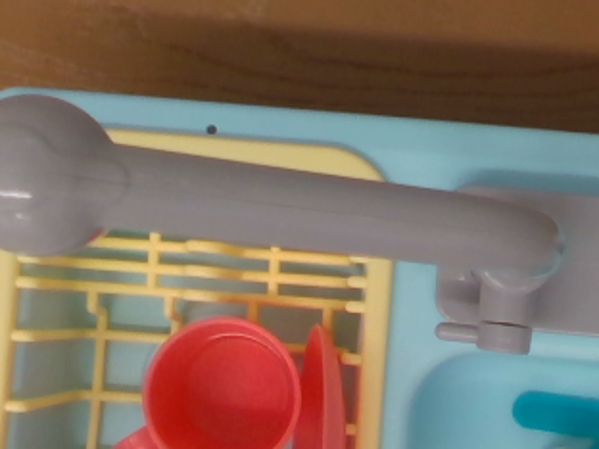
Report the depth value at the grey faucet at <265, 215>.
9.8 inches
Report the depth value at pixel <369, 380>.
16.4 inches
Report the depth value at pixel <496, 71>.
20.8 inches
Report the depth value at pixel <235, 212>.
9.7 inches
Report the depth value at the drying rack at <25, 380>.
17.3 inches
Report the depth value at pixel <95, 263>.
18.5 inches
